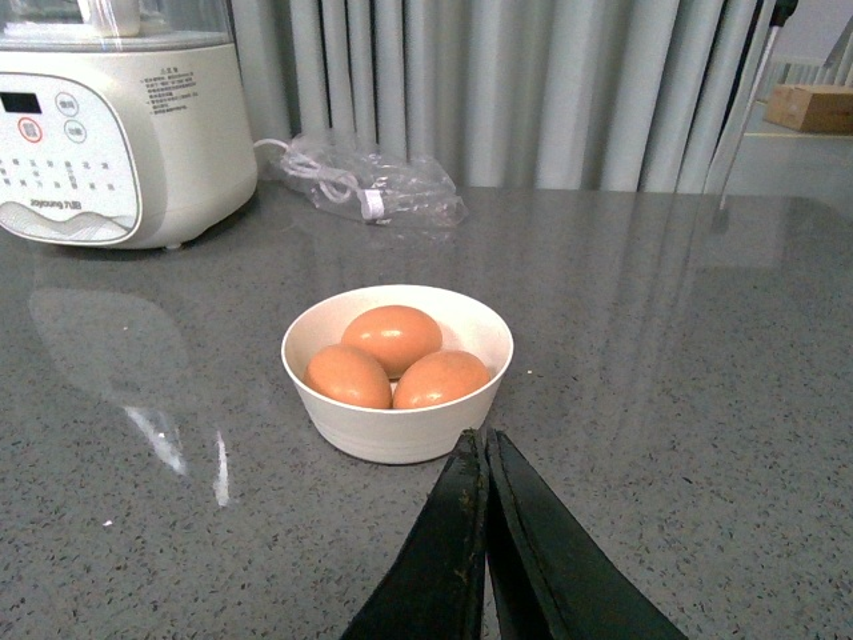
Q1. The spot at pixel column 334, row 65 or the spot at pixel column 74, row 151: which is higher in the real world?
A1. spot at pixel column 334, row 65

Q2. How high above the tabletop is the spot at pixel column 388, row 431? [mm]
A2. 33

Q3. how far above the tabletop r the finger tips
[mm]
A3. 123

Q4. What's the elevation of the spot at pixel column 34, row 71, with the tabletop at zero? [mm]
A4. 154

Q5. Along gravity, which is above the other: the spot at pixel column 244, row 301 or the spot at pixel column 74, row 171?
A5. spot at pixel column 74, row 171

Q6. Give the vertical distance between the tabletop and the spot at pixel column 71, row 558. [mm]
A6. 0

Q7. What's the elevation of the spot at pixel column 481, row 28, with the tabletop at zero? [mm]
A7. 178

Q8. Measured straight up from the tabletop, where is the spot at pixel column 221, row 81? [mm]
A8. 138

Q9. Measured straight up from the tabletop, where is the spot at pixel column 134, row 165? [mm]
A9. 89

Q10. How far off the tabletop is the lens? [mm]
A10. 194

